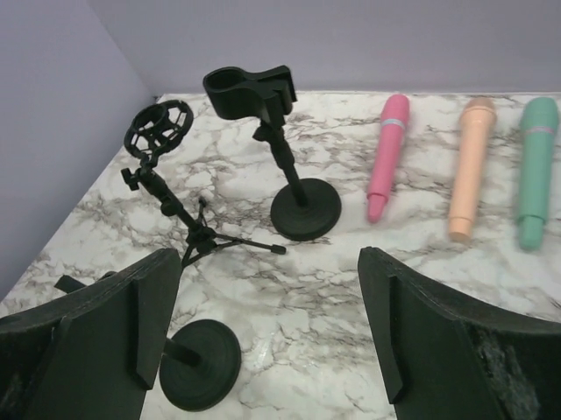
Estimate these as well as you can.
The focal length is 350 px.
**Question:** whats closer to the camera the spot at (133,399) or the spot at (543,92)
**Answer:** the spot at (133,399)

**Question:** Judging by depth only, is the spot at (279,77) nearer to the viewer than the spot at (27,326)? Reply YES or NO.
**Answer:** NO

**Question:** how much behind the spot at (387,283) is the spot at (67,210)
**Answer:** ~623mm

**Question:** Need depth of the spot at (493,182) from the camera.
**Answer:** ~472mm

